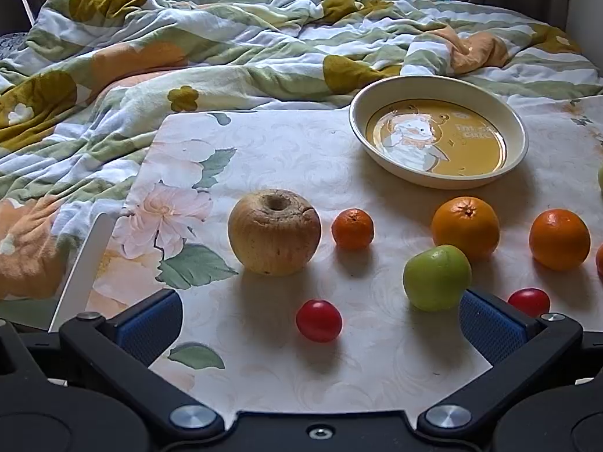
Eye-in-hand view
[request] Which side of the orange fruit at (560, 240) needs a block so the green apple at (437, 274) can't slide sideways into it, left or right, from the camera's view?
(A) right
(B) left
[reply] B
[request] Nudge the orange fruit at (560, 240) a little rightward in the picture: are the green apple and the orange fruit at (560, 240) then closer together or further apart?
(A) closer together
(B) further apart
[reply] B
